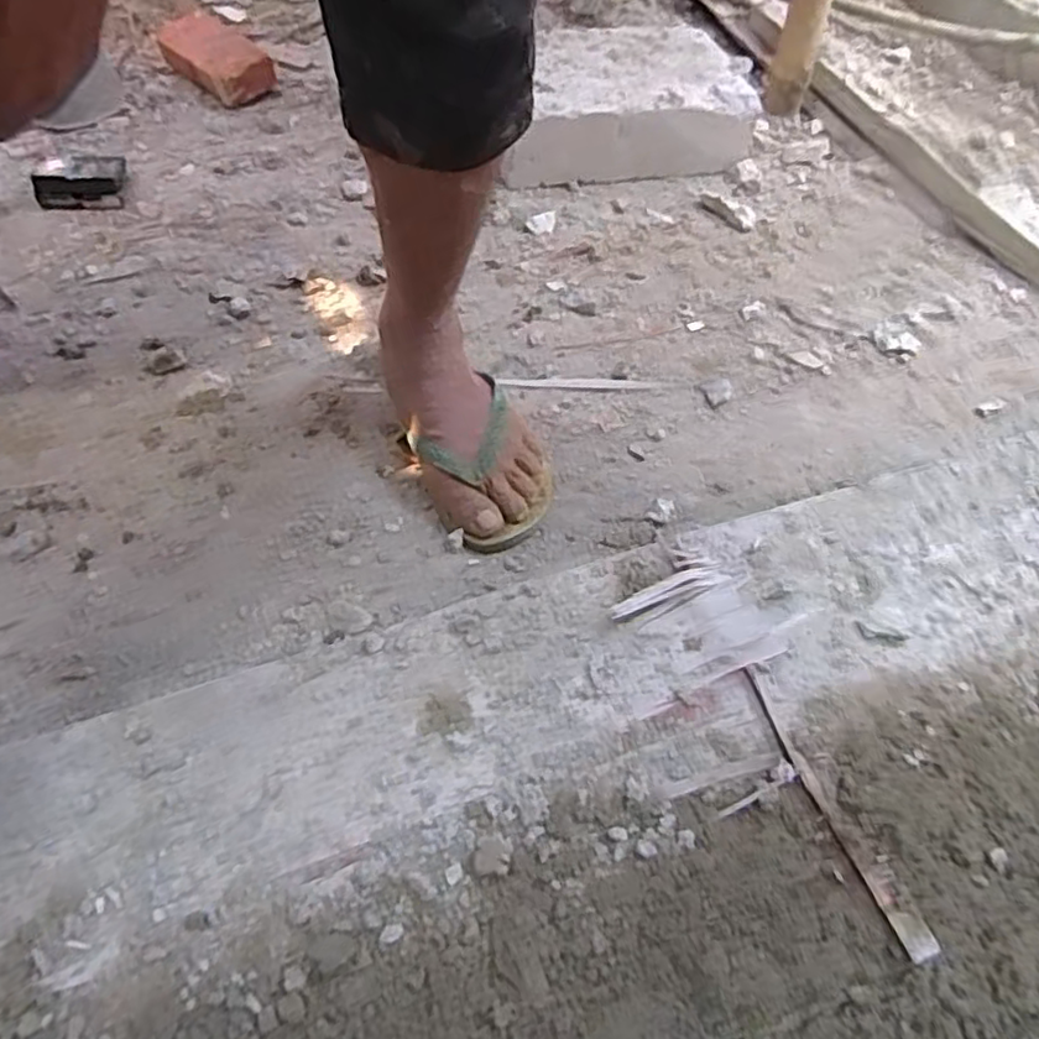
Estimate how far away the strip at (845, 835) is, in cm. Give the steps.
Edge pixels: (747, 665), (930, 960)
Real span: about 21.6 cm
Span in the image = sqrt((930 - 747)^2 + (960 - 665)^2) = 347 px
Focal length: about 770 px
Distance = focal length * real span / span in the image = 770 * 21.6 / 347 = 47.9 cm
